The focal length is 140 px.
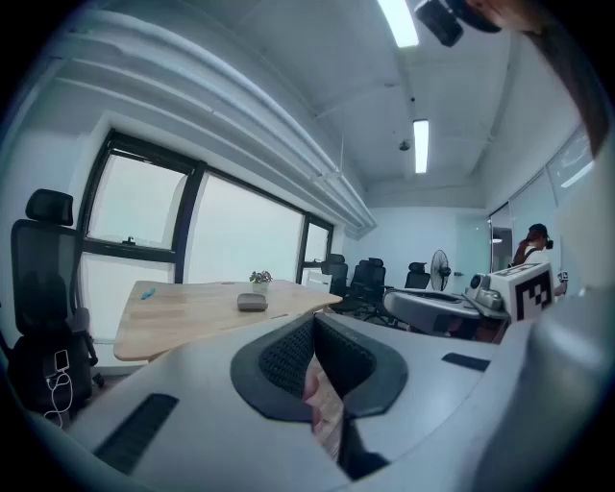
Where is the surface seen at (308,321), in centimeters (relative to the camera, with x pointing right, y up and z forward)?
(-0.1, -5.5, 9.5)

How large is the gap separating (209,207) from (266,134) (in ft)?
2.90

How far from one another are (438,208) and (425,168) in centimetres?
135.2

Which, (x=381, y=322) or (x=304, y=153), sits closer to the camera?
(x=304, y=153)

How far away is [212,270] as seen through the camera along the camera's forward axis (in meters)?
1.33

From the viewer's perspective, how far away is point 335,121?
2.01 metres

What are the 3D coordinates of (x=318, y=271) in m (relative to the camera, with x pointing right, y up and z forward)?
(0.173, -0.540, 2.851)

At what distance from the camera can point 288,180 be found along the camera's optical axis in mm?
1655

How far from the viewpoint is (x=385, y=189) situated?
11.579 ft

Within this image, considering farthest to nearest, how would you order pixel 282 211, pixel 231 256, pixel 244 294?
pixel 282 211, pixel 231 256, pixel 244 294

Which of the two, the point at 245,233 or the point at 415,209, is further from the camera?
the point at 415,209

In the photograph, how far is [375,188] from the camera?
12.151 feet

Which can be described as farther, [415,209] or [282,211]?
[415,209]

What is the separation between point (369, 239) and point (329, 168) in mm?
2672

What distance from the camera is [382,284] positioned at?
2592mm

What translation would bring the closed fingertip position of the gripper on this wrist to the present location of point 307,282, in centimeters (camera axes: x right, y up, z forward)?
(-4.9, -48.3, 191.1)

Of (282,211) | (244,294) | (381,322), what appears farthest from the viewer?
(381,322)

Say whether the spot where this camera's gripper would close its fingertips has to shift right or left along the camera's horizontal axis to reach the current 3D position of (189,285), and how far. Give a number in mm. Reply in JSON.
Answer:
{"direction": "left", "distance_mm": 858}

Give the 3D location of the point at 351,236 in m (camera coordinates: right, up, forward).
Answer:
(0.990, 0.183, 3.384)

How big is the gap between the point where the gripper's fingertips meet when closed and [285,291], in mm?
1163

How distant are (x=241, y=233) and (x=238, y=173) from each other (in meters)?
0.67

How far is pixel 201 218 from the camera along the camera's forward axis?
3.972ft

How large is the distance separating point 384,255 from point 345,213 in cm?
150.8

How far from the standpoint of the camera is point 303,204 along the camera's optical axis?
2.05 meters

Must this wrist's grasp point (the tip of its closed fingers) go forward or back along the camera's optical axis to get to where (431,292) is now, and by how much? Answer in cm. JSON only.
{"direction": "forward", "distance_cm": 4.5}

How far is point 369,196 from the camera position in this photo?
3.77m

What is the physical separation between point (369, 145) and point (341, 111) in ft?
3.15
